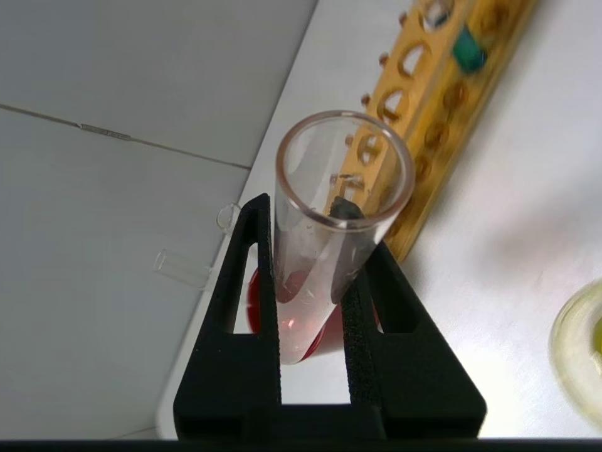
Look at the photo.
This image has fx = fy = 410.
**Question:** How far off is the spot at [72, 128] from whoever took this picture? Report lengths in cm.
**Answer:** 32.9 cm.

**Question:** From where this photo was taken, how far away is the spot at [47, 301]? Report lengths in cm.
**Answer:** 38.5 cm.

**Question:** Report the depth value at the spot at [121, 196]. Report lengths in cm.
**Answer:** 38.7 cm.

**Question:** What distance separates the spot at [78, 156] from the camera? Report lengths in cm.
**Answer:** 34.3 cm.

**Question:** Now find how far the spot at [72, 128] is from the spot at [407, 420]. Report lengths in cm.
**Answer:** 35.7 cm.

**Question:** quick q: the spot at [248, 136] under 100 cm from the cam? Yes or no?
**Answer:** Yes.

